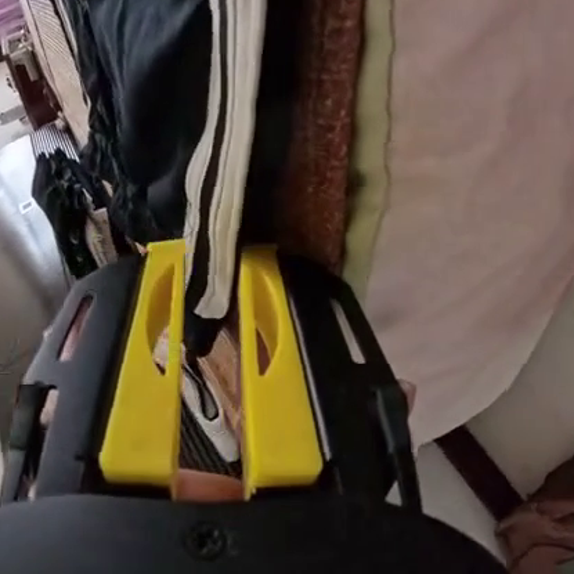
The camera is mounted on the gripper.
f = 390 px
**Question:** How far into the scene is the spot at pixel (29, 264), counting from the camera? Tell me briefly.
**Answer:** From the lens, the spot at pixel (29, 264) is about 66.9 in away.

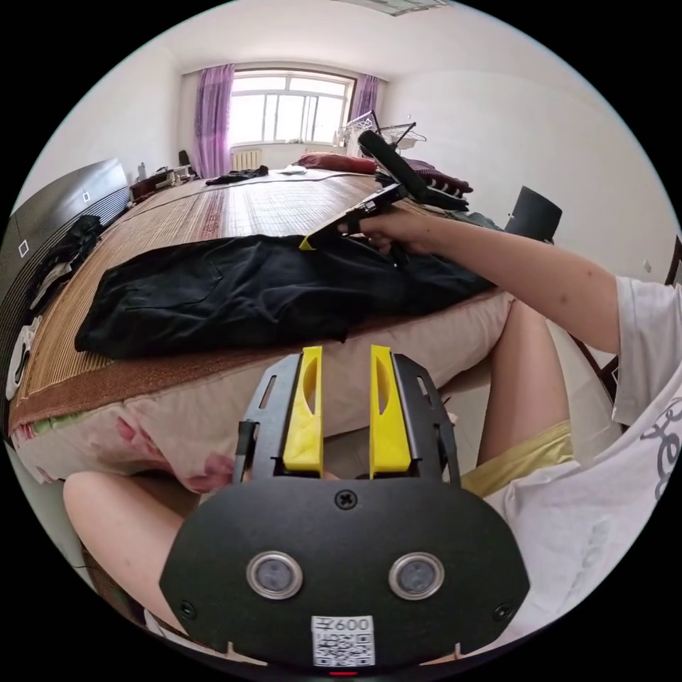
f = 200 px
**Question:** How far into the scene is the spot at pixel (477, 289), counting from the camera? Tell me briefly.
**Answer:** From the lens, the spot at pixel (477, 289) is about 17.9 in away.

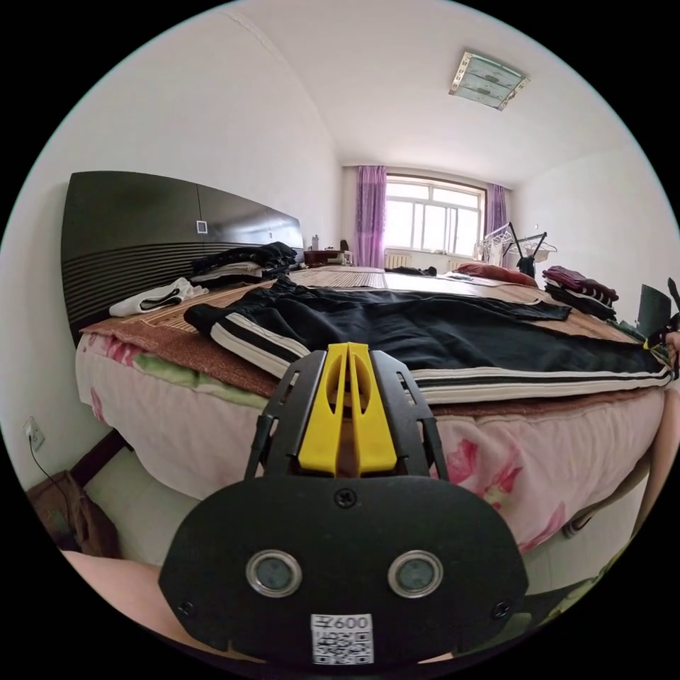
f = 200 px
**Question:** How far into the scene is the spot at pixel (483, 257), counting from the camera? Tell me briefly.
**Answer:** From the lens, the spot at pixel (483, 257) is about 170.3 in away.

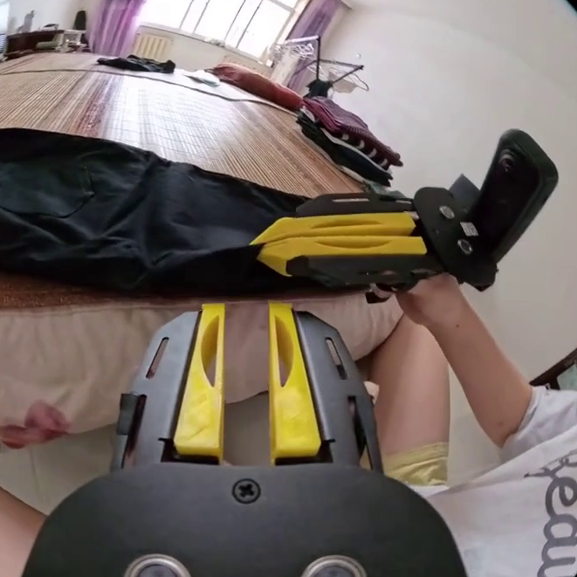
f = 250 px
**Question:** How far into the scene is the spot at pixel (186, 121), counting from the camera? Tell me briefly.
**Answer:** From the lens, the spot at pixel (186, 121) is about 28.1 in away.

